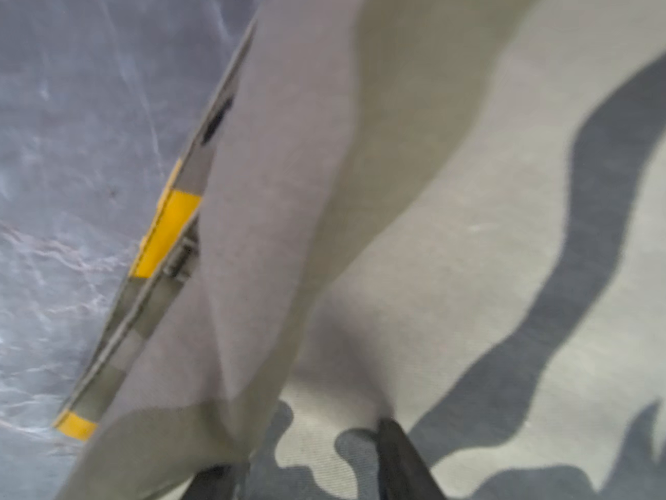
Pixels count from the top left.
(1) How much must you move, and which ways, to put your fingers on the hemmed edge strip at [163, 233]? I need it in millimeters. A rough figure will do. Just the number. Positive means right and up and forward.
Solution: (-37, +48, +26)
